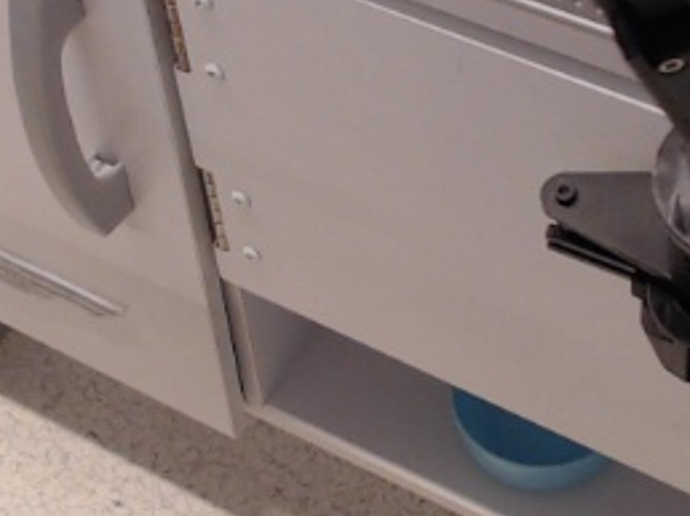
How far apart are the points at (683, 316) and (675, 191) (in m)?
0.063
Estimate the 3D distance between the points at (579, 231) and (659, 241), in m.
0.020
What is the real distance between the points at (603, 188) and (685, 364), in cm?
6.2
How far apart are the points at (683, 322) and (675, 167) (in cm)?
6.4
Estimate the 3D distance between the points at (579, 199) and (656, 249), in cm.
2.4
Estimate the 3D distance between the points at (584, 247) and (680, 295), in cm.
2.8
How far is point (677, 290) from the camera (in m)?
0.409
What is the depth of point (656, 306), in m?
0.409
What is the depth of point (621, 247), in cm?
40.1
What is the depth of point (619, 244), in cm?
40.2
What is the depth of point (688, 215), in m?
0.354
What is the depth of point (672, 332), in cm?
41.8
